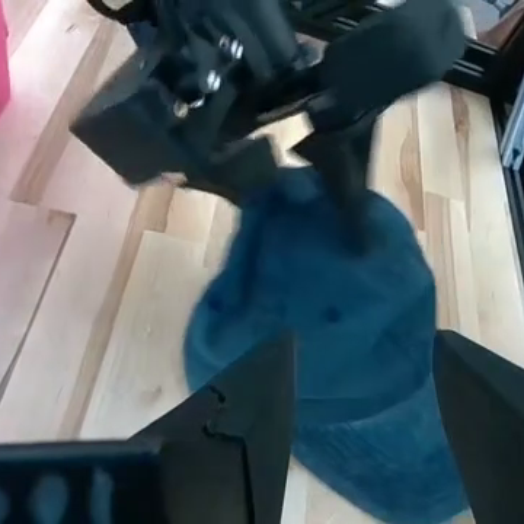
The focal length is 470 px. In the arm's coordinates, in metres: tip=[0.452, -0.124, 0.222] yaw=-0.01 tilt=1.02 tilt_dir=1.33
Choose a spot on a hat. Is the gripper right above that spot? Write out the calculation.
Hat: at (325, 335)
Where the gripper would land: (221, 500)
Gap right in the image ≈ 0.035 m
Gap up in the image ≈ 0.073 m
Image right, in the arm's axes = (cos(yaw), sin(yaw)) = (cos(-0.01), sin(-0.01)) = (1.000, -0.010)
Image up, in the arm's axes = (-sin(yaw), cos(yaw)) = (0.010, 1.000)
Move = gap right * image right + gap up * image up = 0.035 * (1.000, -0.010) + 0.073 * (0.010, 1.000) = (0.036, 0.073) m
New position = tip + move = (0.452, -0.124) + (0.036, 0.073) = (0.488, -0.051) m
Length of the move = sqrt(0.036^2 + 0.073^2) = 0.081 m
Lined up (within 0.02 m)? 0.081 >= 0.02, so no
